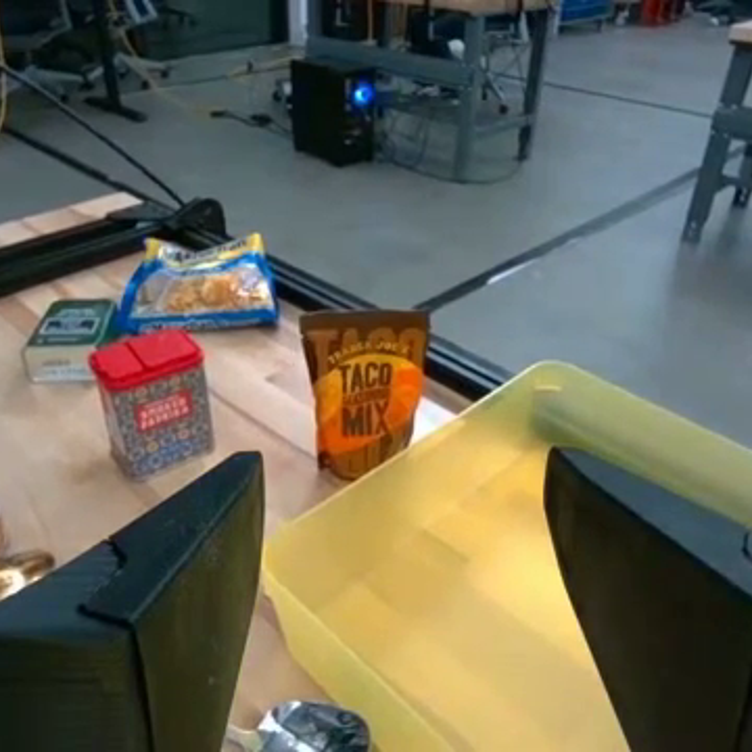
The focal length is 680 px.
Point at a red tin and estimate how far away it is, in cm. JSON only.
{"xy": [153, 404], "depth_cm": 43.0}
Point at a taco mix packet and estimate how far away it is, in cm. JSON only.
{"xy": [364, 391], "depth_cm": 42.5}
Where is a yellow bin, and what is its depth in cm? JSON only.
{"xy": [529, 548], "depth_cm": 41.1}
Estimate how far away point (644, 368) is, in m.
2.11
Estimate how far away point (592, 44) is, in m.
5.80
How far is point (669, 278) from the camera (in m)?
2.62
